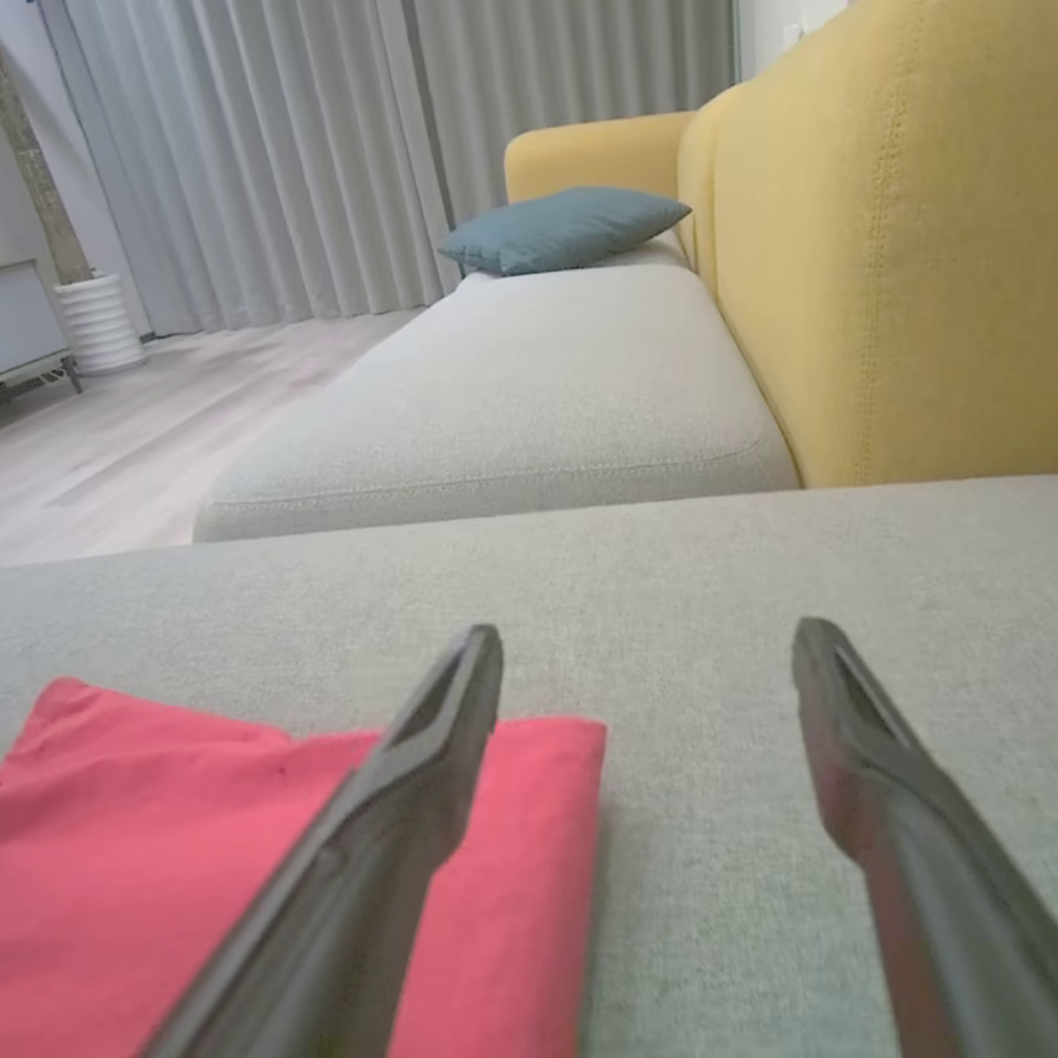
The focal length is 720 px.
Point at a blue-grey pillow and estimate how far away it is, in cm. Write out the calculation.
Location: (548, 232)
Opposite edges: (454, 260), (675, 201)
Apparent span = √((675 - 454)² + (260 - 201)²) = 229 px
Actual span ≈ 54.6 cm
Distance = focal length × actual span / apparent span = 720 × 54.6 / 229 = 171.7 cm
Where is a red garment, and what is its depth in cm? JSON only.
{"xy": [58, 876], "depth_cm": 18.7}
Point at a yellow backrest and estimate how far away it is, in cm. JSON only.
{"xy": [1005, 166], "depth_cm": 44.6}
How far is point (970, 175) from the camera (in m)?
0.45
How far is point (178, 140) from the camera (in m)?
3.28
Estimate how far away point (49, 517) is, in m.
1.59
